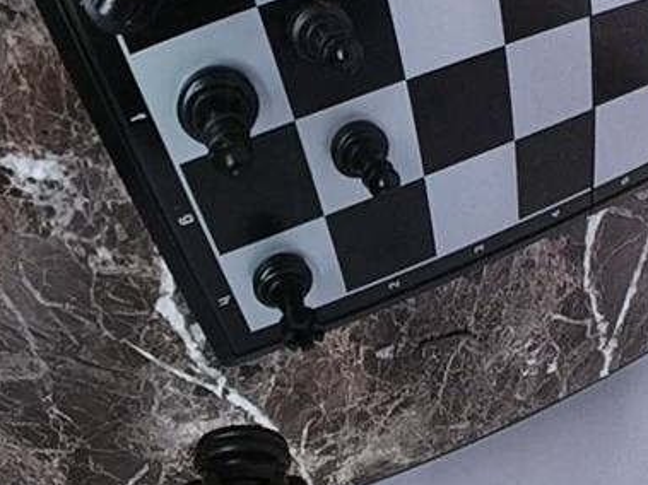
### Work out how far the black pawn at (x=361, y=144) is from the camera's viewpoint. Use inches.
About 5.8 in.

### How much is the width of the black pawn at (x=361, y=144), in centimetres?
About 1.4 cm.

